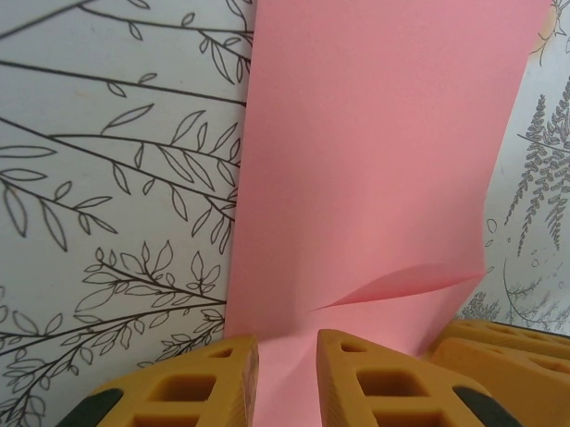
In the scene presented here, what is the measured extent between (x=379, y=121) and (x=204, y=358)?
0.222 feet

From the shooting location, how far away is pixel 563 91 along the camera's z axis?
0.14m

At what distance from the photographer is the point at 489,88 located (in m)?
0.11

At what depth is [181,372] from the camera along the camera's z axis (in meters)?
0.07

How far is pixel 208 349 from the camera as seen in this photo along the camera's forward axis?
80 millimetres

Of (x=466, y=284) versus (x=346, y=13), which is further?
(x=466, y=284)

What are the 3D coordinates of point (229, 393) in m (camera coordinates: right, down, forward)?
(-0.010, 0.031, 0.063)

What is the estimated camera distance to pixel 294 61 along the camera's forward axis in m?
0.07

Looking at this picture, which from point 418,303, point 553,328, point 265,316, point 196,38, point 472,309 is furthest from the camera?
point 553,328

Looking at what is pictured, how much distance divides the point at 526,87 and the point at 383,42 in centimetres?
7.0

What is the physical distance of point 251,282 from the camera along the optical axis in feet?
0.28

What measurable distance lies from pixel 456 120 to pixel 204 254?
8.2 centimetres

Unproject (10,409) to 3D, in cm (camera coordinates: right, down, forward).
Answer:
(-5.0, 3.6, 6.5)

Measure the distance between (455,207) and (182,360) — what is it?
0.10m

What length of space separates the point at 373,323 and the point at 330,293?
0.02 m

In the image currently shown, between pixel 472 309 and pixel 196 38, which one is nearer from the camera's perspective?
pixel 196 38

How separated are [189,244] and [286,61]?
0.04m

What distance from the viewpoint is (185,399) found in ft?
0.24

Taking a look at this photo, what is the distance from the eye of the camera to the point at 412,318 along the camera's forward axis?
0.12 m

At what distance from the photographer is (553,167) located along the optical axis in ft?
0.50

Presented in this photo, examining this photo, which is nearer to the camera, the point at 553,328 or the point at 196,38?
the point at 196,38

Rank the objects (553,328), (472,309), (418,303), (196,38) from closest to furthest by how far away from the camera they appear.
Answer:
(196,38), (418,303), (472,309), (553,328)

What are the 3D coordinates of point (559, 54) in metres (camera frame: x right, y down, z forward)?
(0.094, -0.055, 0.125)
